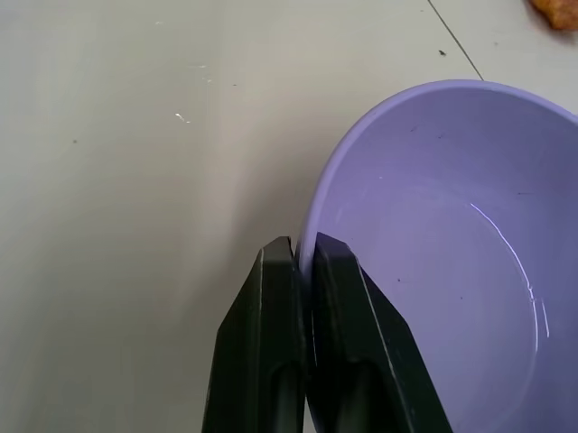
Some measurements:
(1) what depth is the point at (387, 211) at
Solution: Roughly 0.132 metres.
(2) Distance, the point at (505, 212) to the point at (408, 217)?
Solution: Roughly 0.046 metres.
(3) How far does the point at (439, 327) lie from the point of view of this shot?
Solution: Roughly 0.136 metres.
